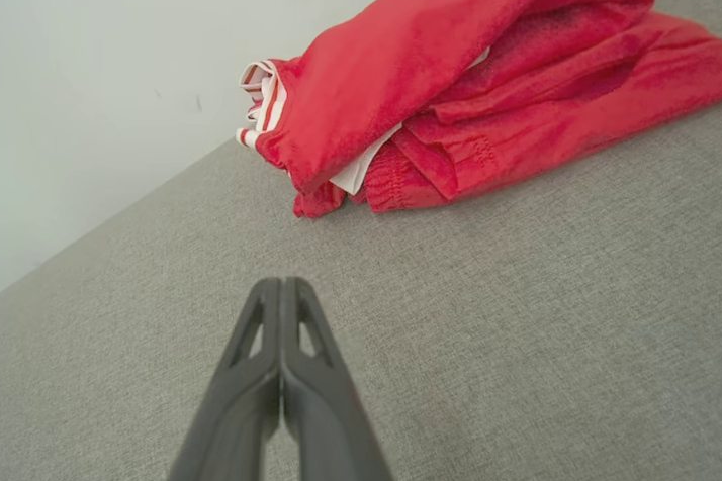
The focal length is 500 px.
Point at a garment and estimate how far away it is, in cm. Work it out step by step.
Position in the image: (481, 80)
Endpoints: (265, 159), (655, 4)
Span in pixels = sqrt((655 - 265)**2 + (159 - 4)**2) = 420 px
Real span ~ 19.8 cm
Depth = focal length * real span / span in pixels = 500 * 19.8 / 420 = 23.6 cm
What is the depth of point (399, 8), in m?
0.259
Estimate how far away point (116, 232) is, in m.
0.436
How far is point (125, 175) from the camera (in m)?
0.635
